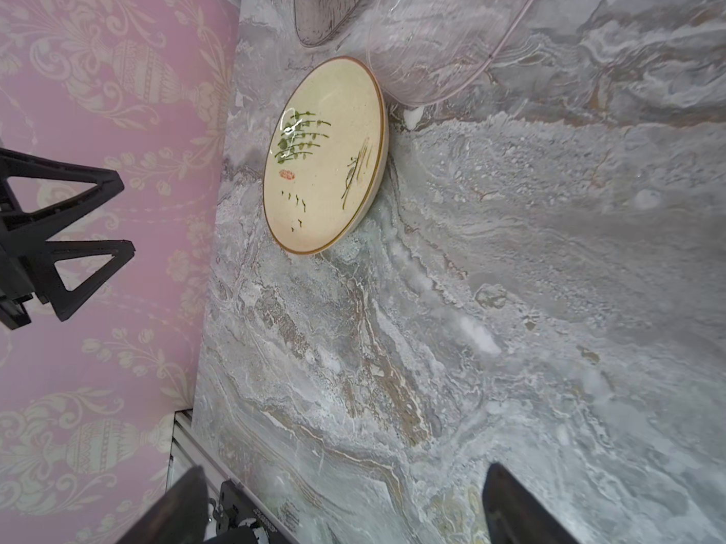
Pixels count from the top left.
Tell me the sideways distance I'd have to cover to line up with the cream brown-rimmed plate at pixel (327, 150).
Left 1.2 cm
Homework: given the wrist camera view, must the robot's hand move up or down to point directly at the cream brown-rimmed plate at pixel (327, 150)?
Up
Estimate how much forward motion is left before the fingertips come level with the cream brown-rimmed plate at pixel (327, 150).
32.5 cm
